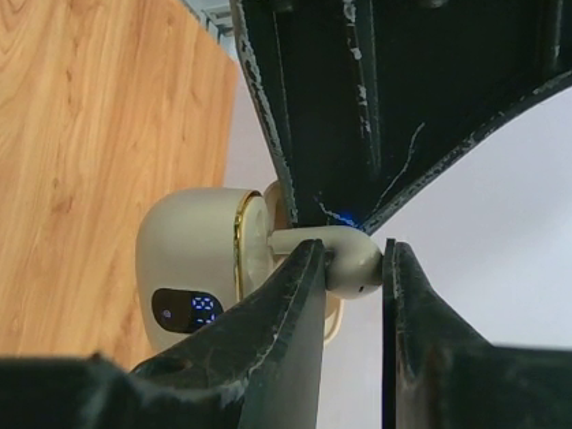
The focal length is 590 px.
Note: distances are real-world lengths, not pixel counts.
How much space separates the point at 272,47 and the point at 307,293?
5.1 centimetres

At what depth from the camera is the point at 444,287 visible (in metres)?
0.61

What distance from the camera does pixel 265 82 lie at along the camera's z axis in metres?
0.13

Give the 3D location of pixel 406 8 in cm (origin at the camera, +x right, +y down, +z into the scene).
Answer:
(2.4, -4.1, 11.2)

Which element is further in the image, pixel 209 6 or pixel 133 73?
pixel 209 6

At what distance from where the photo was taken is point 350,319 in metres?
0.64

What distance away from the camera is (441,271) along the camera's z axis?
617mm

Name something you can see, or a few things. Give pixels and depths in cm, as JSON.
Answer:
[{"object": "white earbud", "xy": [358, 269], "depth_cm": 14.4}]

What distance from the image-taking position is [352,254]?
144 mm

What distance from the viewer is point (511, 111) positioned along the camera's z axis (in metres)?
0.12

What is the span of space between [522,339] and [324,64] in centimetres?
51.9

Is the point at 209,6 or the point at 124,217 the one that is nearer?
the point at 124,217

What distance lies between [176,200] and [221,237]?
0.052 feet

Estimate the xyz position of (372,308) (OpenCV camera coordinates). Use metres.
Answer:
(0.095, 0.101, 0.636)

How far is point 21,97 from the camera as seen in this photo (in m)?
0.49

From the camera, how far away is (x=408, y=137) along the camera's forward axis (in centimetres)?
12.9

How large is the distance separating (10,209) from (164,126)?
22.0 centimetres
